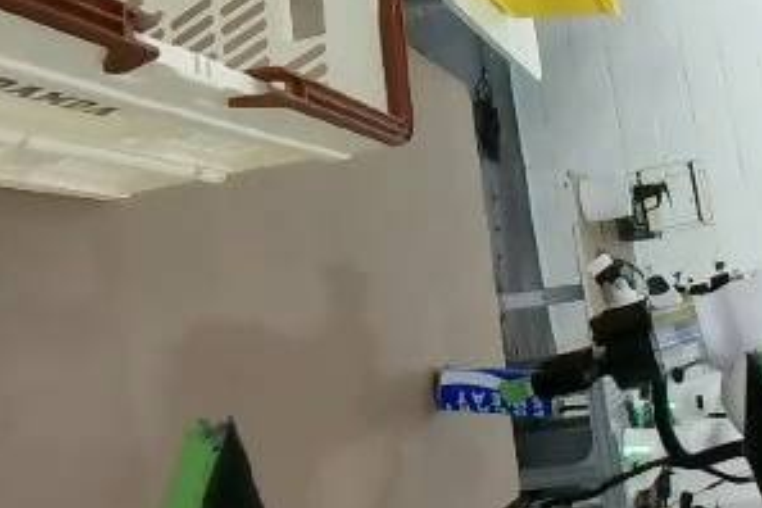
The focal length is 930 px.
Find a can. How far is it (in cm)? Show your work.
Position in the image: (465, 391)
Opposite edges: (436, 387), (531, 393)
Size in pixels = sqrt((531 - 436)^2 + (393 - 387)^2) = 95 px
Physical size: about 10.3 cm
Depth = focal length * physical size / size in pixels = 930 * 10.3 / 95 = 100.8 cm
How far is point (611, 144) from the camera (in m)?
4.580
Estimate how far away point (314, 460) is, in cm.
72.7
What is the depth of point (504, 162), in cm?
457.3
